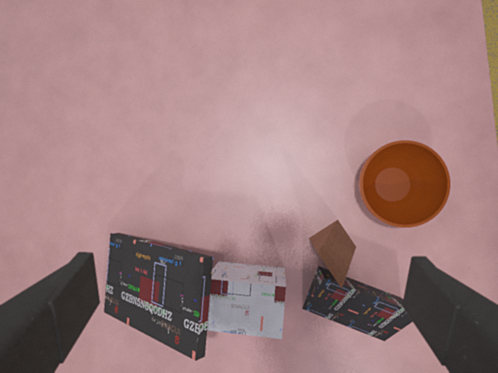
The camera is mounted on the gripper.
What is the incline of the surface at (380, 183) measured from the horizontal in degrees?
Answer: 0°
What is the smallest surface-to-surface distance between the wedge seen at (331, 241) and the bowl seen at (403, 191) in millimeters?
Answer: 54 millimeters
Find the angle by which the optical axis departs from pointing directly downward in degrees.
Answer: 5°
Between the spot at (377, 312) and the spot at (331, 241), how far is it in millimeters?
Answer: 127 millimeters
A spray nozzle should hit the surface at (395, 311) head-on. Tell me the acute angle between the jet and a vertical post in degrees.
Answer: 47°
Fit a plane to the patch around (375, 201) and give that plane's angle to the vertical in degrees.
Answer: 41°
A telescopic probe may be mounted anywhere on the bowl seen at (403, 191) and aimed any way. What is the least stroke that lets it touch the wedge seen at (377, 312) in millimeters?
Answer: 100 millimeters
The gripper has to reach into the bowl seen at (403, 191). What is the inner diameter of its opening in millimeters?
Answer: 116 millimeters
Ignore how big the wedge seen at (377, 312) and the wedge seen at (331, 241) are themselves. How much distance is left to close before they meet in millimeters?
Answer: 5 millimeters
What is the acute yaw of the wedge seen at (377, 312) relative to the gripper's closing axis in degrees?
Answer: 19°
